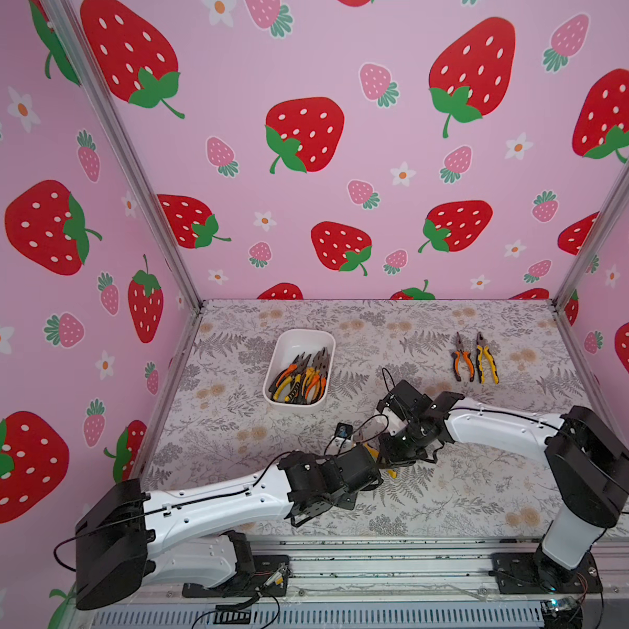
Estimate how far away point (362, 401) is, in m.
1.01
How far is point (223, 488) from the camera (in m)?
0.49
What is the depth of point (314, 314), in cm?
120.9
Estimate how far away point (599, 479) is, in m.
0.47
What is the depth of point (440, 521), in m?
0.82
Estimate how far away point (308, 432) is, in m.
0.95
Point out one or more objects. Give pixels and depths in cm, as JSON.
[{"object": "white plastic storage box", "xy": [289, 344], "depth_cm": 107.9}, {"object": "orange black long-nose pliers", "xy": [461, 351], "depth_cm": 109.4}, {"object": "orange handled pliers small", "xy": [320, 378], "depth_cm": 101.0}, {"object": "aluminium rail frame", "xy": [416, 584], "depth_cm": 74.6}]
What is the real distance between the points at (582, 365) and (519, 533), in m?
0.57
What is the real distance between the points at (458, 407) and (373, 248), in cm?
63.1
